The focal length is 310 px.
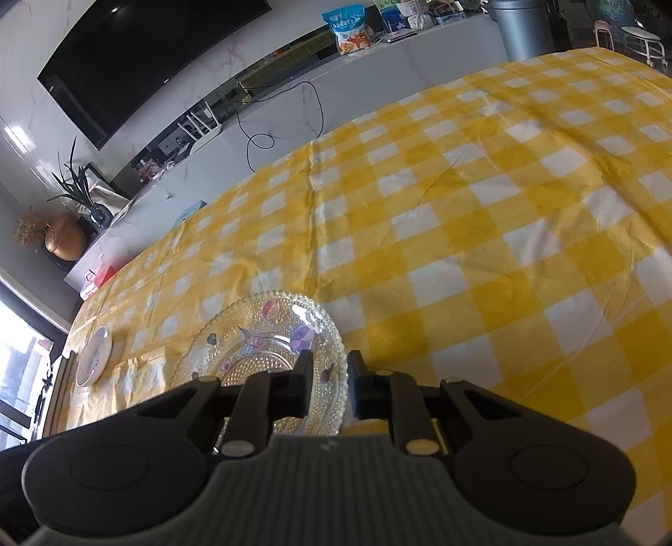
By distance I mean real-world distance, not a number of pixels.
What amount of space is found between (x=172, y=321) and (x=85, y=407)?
20.4cm

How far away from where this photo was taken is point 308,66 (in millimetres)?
1305

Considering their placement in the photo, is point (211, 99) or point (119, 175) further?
point (119, 175)

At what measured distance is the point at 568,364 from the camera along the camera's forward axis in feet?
0.36

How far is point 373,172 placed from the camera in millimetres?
273

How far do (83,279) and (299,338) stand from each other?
2394mm

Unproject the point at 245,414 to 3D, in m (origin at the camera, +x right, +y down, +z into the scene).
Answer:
(-0.020, 0.032, 0.069)

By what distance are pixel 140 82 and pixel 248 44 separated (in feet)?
1.86

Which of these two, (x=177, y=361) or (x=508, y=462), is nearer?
(x=508, y=462)

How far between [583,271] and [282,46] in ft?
5.24

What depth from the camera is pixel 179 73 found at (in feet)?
3.90

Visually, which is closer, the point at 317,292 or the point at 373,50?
the point at 317,292

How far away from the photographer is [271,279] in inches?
9.84

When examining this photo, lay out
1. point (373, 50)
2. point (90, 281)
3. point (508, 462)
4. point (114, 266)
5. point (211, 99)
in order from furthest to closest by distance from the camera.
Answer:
point (114, 266)
point (90, 281)
point (211, 99)
point (373, 50)
point (508, 462)

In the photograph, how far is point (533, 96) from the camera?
0.770 feet

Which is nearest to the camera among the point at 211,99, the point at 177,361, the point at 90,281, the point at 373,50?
the point at 177,361

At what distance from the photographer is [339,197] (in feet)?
0.90

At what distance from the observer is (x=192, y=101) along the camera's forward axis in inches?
52.09

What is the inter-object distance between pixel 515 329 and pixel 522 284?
0.087ft

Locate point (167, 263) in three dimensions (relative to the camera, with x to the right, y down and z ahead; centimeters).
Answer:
(-22.0, -2.6, 38.6)

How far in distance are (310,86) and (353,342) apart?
4.275 feet

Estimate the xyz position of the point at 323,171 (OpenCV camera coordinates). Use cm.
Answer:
(-0.7, -11.6, 31.5)

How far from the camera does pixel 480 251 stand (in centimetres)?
17.1
